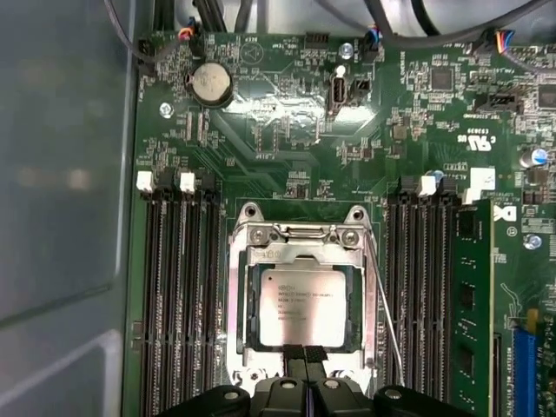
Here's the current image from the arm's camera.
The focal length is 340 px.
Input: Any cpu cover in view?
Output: yes
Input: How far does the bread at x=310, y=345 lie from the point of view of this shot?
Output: not in frame
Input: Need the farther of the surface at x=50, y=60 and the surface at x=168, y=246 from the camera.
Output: the surface at x=168, y=246
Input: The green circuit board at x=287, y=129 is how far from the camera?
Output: ~7.2 inches
